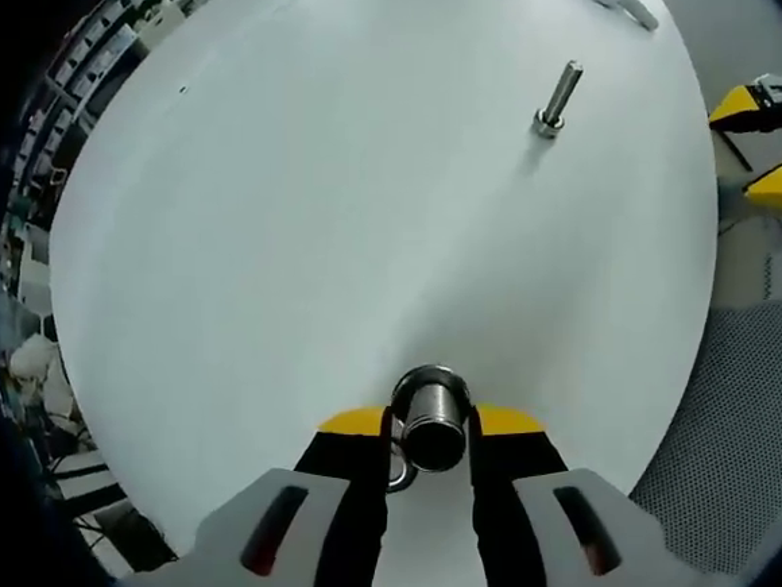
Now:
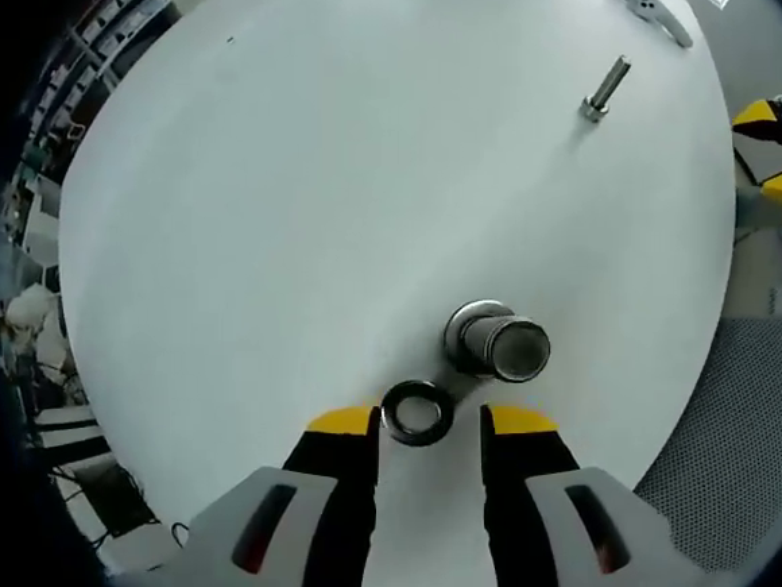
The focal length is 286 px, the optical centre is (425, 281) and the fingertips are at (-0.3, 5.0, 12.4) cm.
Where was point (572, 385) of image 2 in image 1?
[562, 387]
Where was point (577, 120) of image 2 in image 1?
[530, 139]
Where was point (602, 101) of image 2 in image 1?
[554, 116]
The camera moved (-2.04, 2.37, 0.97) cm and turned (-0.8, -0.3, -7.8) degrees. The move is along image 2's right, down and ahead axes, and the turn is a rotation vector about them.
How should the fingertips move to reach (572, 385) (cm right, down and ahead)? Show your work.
Match in image 1: (562, 387)
Lens distortion: too large to triangulate
Depth ~ 13.4 cm
Right of the camera ~ 8.0 cm
Down from the camera ~ 5.7 cm
From the fingertips = (right, down, depth) - fingertips = (8.0, 5.7, 13.4) - (-0.3, 5.0, 12.4) = (8.3, 0.7, 1.0) cm
If I closed now, would that point be between the fingertips? no
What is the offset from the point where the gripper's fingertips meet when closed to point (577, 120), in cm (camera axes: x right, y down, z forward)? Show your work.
Match in image 1: (530, 139)
Lens distortion: too large to triangulate
Depth ~ 15.9 cm
Right of the camera ~ 10.9 cm
Down from the camera ~ -11.4 cm
From the fingertips = (right, down, depth) - fingertips = (10.9, -11.4, 15.9) - (-0.3, 5.0, 12.4) = (11.2, -16.4, 3.5) cm
If I closed now, would that point be between the fingertips? no
